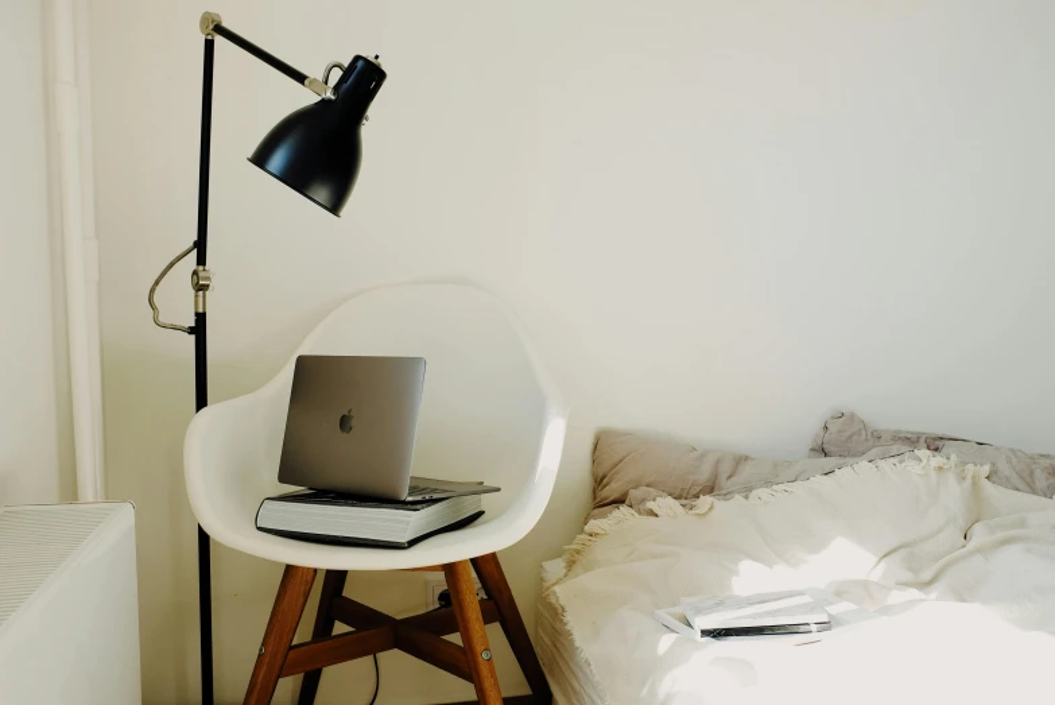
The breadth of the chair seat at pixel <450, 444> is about 0.68 m.
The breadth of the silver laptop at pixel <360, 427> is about 0.34 m.
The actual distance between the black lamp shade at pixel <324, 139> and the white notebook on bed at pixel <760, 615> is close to 0.94 m.
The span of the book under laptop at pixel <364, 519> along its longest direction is 0.33 m.
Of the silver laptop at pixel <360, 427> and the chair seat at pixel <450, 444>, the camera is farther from the chair seat.
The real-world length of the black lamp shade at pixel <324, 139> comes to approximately 0.22 m.
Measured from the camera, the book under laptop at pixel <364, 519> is 1.81 m away.
